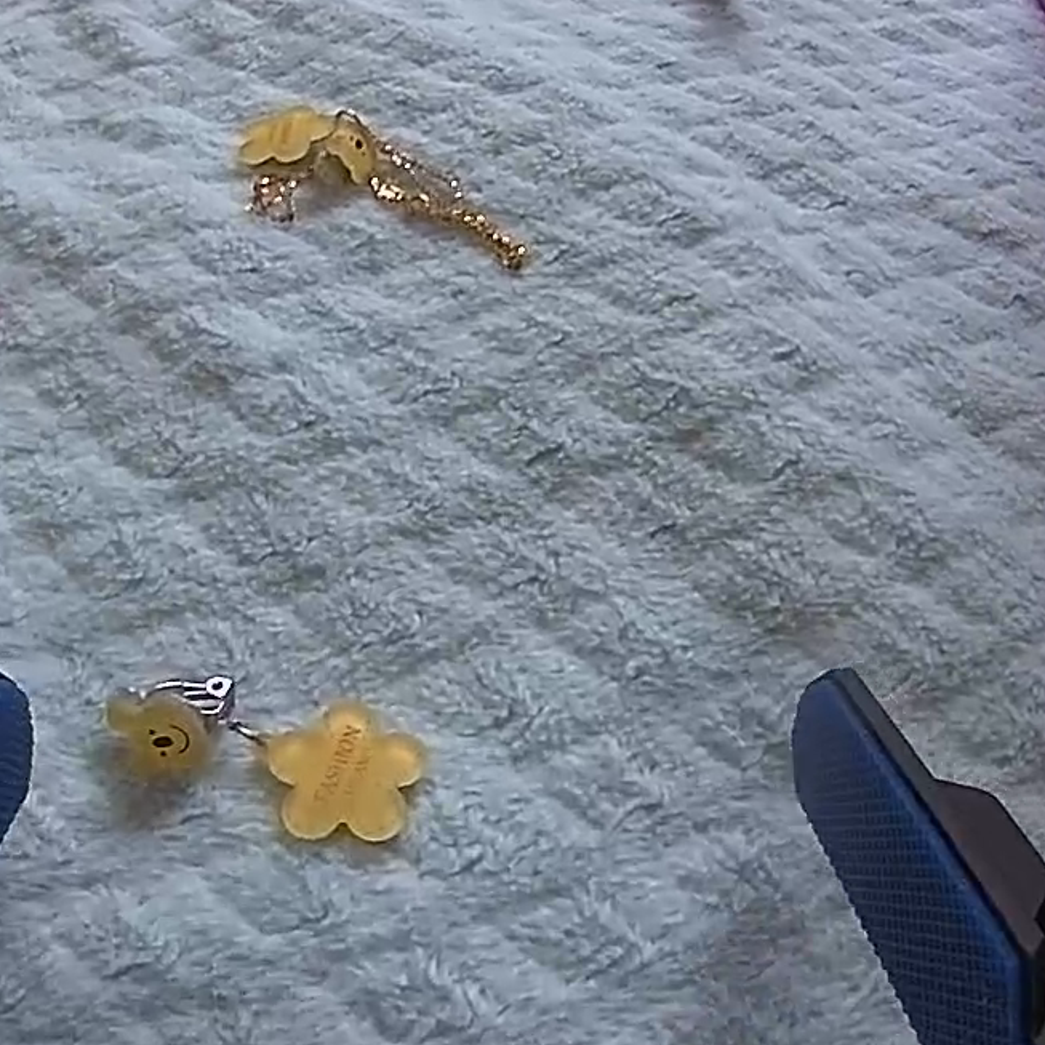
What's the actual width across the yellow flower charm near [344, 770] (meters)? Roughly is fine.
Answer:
approx. 0.02 m
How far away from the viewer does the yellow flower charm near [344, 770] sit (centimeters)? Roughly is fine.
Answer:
approx. 12 cm
